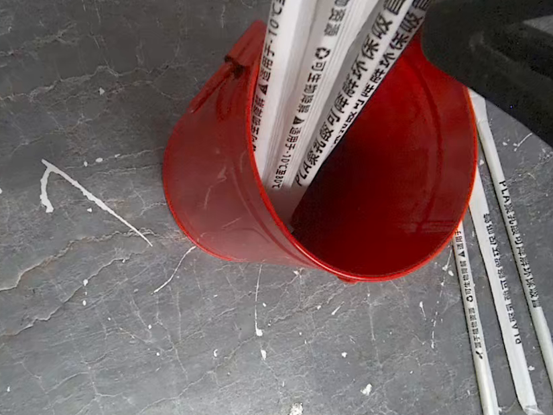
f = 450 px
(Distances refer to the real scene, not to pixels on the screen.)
Say how far pixel (134, 125) is from pixel (489, 8).
Answer: 16.7 cm
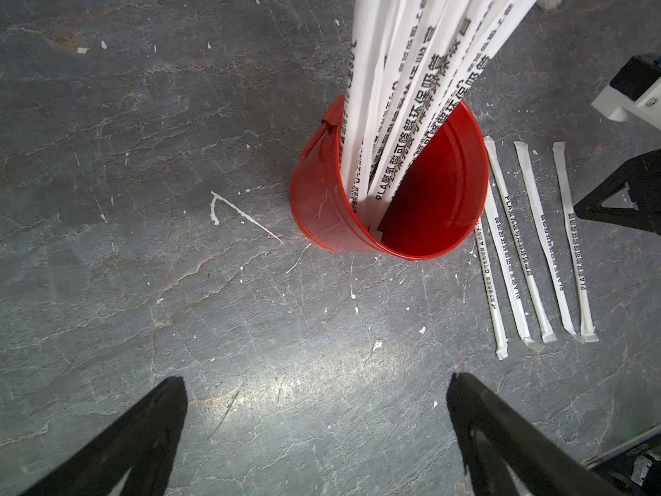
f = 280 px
Say how far pixel (571, 351) is from pixel (504, 302).
Answer: 12.9 cm
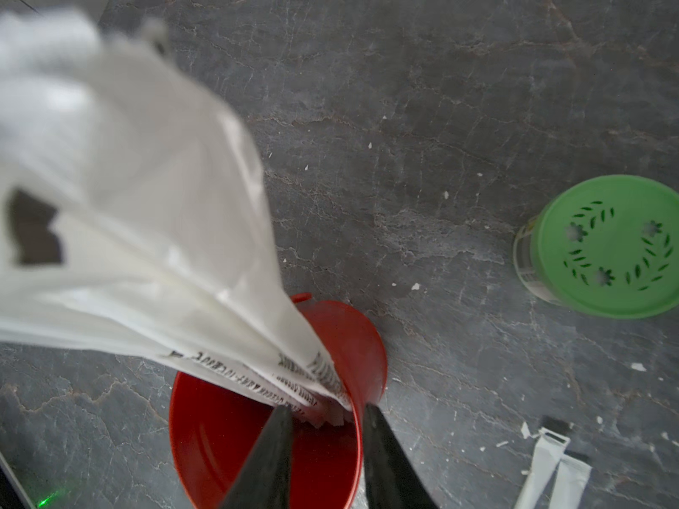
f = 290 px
Say how far pixel (402, 478) is from pixel (385, 219).
Answer: 18.1 cm
